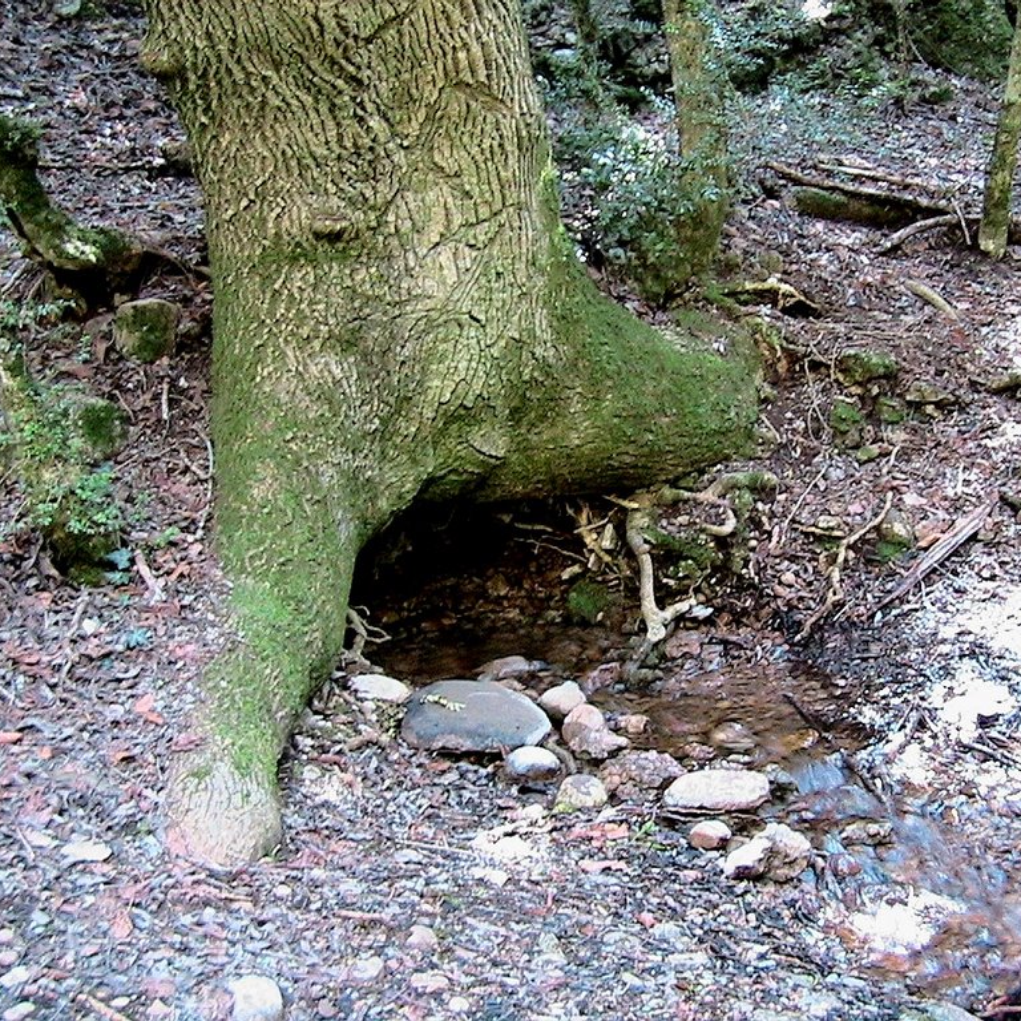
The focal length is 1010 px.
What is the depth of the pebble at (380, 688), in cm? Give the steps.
Endpoints: (349, 683), (411, 692)
Real size: about 24.9 cm
Size in pixels = sqrt((411 - 349)^2 + (692 - 683)^2) = 63 px
Distance = focal length * real size / size in pixels = 1010 * 24.9 / 63 = 399.2 cm
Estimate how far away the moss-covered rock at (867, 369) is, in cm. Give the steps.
Endpoints: (834, 367), (899, 367)
Real size: about 37.3 cm
Size in pixels = 899 - 834 = 65 px
Distance = focal length * real size / size in pixels = 1010 * 37.3 / 65 = 579.6 cm
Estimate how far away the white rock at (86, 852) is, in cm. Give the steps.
Endpoints: (61, 851), (112, 851)
Real size: about 13.5 cm
Size in pixels = 112 - 61 = 51 px
Distance = focal length * real size / size in pixels = 1010 * 13.5 / 51 = 267.4 cm
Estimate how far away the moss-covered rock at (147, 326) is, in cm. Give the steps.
Endpoints: (113, 323), (180, 323)
Real size: about 30.4 cm
Size in pixels = 180 - 113 = 67 px
Distance = focal length * real size / size in pixels = 1010 * 30.4 / 67 = 458.3 cm
